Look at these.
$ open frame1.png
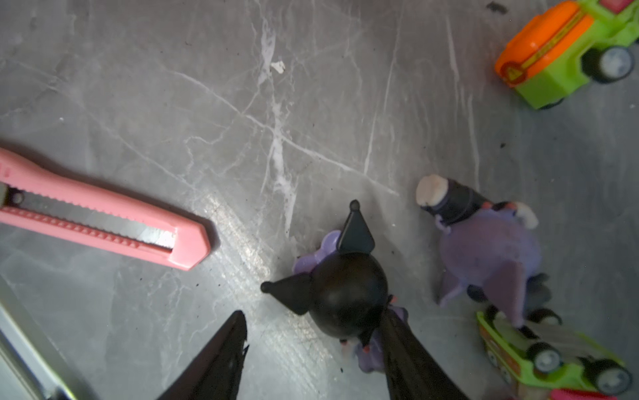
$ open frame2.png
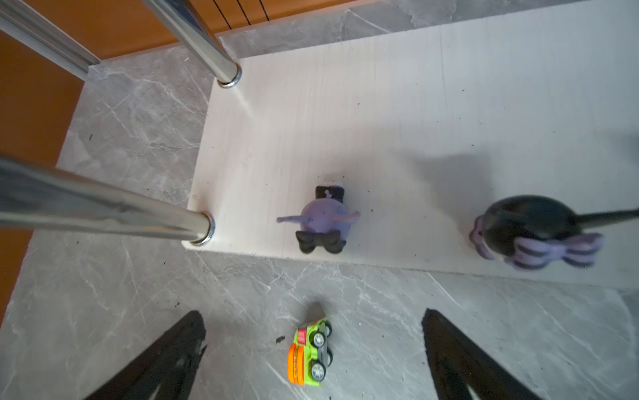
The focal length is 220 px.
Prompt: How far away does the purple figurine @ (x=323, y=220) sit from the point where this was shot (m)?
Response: Approximately 0.144 m.

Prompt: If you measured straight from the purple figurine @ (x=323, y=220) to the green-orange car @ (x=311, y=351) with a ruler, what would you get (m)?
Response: Approximately 0.125 m.

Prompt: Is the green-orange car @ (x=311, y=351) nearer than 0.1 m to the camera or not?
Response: No.

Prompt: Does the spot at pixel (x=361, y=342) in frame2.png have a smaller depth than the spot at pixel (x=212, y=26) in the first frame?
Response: No.

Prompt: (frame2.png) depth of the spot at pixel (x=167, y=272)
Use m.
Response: Approximately 0.285 m.

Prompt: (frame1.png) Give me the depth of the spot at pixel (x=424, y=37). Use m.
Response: Approximately 0.118 m.

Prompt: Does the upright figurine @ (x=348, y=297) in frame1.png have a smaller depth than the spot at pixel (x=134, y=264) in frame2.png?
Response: Yes.

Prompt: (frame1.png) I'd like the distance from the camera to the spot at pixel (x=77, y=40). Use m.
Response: Approximately 0.126 m.

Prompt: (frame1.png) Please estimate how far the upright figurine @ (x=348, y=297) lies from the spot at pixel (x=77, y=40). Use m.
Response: Approximately 0.194 m.

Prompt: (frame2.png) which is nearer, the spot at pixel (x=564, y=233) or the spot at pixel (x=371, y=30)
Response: The spot at pixel (x=564, y=233).

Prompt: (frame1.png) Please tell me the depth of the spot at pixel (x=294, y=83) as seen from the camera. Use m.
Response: Approximately 0.121 m.

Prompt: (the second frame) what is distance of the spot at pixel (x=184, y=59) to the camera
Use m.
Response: Approximately 0.380 m.

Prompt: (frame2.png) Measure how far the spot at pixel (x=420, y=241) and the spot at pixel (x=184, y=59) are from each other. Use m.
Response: Approximately 0.442 m.

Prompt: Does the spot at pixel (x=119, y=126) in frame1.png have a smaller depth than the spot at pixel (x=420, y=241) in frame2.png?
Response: Yes.

